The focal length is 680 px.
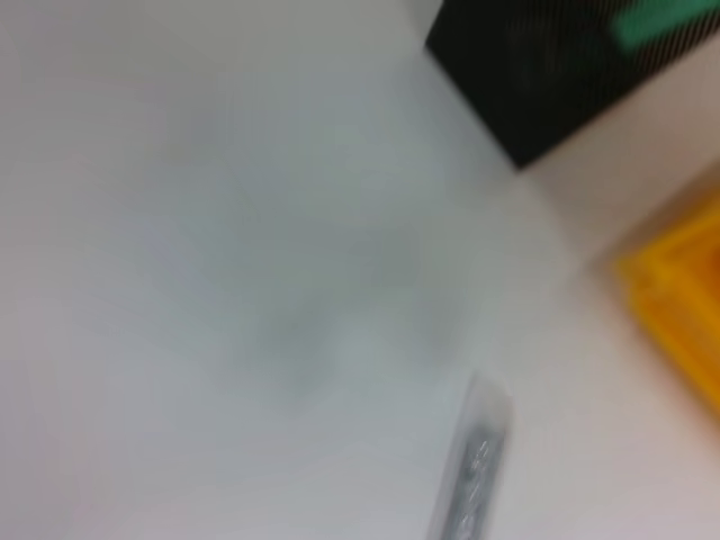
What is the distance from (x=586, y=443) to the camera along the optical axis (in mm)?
285

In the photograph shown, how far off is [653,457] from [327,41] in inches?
8.76

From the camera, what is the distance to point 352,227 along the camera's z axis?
0.928 feet

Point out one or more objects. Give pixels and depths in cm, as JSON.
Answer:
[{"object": "knife", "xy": [473, 474], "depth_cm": 27.8}, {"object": "pen holder", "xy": [551, 68], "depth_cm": 22.4}]

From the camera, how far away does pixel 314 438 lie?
272 millimetres

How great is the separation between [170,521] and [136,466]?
2.5cm

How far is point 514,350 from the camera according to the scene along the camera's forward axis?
285 millimetres

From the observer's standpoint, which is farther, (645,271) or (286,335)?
(286,335)

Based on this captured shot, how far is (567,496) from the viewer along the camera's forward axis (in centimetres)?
28.2

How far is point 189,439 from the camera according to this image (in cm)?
26.7

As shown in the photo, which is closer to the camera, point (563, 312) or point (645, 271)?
point (645, 271)

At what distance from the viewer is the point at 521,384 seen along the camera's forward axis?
0.284 meters

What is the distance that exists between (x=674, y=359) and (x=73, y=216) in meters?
0.254

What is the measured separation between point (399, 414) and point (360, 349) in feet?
0.101

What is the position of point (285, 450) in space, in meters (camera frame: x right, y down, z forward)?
(-0.033, 0.071, 0.270)

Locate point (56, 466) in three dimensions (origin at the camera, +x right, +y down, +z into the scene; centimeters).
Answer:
(-11.8, 7.4, 26.0)

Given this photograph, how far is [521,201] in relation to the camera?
0.293 metres

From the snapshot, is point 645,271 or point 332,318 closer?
point 645,271
